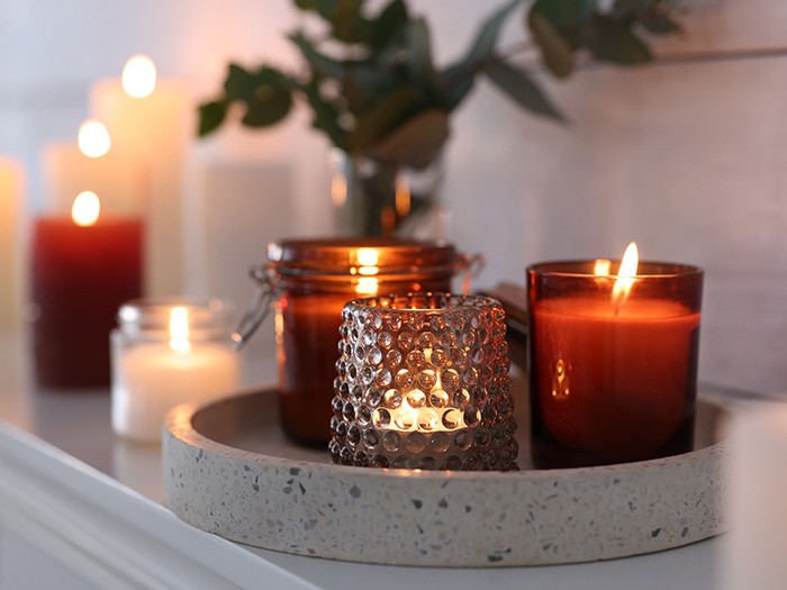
Query: Which would the camera see as farther away: the blurred background candle at [155, 154] or the white candle in glass jar at [166, 377]?
Result: blurred background candle
Query: what depth is the terrazzo tray at [428, 507] at
Measure in centimetres. Leave out the unit.
Result: 62
Query: how far apart the terrazzo tray at [428, 507] and the white candle in glass jar at [166, 377]
Measure in centimetres. Leave out the unit.
Result: 32
Query: I'd like to know which is nearer the camera: point [216, 23] or point [433, 441].
Result: point [433, 441]
Query: From the camera, how far is point [602, 495]? Measure in centimetres. Leave out the unit.
Result: 63
Query: Which is closer: point [636, 117], the hobnail glass votive holder at [424, 383]?
Result: hobnail glass votive holder at [424, 383]
Query: What's the as-the-crow-flies distance from the blurred background candle at [155, 154] to the hobnail glass votive holder at [424, 383]? Measure in centimetres. Leave out the unit.
Result: 66
Query: Distance from point [602, 495] to point [433, 441]? Measure in centimetres. Leave out the unit.
Result: 7
